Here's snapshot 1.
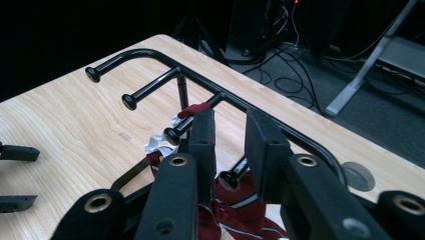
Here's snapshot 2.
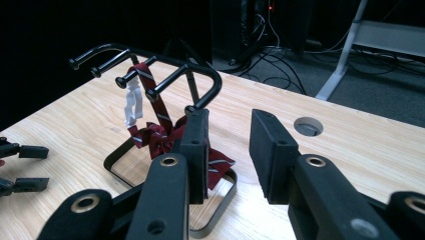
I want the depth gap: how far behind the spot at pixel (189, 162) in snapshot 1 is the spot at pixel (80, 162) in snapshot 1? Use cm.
25.6
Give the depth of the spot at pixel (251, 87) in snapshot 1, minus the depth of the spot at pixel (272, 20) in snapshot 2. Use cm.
-135.4
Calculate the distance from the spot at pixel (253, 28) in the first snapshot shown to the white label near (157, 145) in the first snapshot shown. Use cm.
145.8
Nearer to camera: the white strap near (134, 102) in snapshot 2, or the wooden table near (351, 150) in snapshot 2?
white strap
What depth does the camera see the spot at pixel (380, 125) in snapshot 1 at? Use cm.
129.2
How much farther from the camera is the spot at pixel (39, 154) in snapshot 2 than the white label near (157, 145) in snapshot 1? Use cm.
16.1
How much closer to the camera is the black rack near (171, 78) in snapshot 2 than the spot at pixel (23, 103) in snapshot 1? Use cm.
20.2
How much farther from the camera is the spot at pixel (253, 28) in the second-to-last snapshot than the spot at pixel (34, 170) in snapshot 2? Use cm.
110.1
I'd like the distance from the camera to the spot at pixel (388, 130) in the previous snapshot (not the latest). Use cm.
126.8
